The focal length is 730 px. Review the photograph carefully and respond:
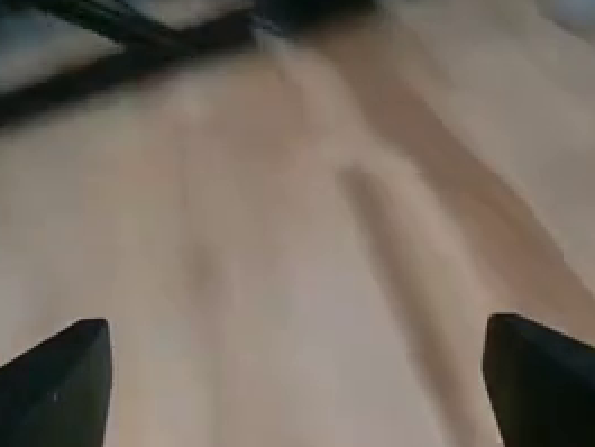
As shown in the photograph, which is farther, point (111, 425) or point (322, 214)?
point (322, 214)

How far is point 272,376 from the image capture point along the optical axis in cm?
35.4

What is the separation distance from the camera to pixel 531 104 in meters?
0.468

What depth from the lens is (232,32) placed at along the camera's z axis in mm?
635

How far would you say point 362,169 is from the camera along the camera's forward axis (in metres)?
0.462

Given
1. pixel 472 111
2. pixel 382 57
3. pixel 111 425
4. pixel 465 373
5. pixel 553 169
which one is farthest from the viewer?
pixel 382 57

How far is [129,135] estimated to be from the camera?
1.878ft

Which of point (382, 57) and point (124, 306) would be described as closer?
point (124, 306)

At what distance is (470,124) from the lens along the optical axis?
46.8 centimetres

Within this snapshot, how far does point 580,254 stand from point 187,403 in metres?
0.204

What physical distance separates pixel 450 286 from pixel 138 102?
13.81 inches

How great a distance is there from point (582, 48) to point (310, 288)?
26.2 cm

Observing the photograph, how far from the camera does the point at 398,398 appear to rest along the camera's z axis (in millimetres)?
327

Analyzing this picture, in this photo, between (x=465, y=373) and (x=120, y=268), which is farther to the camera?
(x=120, y=268)

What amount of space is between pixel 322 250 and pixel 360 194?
2.01 inches

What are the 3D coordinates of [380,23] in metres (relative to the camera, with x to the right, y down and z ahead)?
(0.067, -0.165, 0.606)

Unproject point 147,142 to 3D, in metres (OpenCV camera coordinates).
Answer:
(-0.117, -0.063, 0.557)

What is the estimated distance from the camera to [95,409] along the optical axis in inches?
3.69

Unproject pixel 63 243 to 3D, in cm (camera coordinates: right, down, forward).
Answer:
(-15.9, 1.4, 48.4)

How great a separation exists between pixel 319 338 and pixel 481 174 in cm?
14.3

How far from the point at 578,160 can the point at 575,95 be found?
0.066 meters

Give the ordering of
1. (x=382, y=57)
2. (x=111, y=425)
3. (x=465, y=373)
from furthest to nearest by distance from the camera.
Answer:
(x=382, y=57)
(x=111, y=425)
(x=465, y=373)

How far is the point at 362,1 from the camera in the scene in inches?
24.95
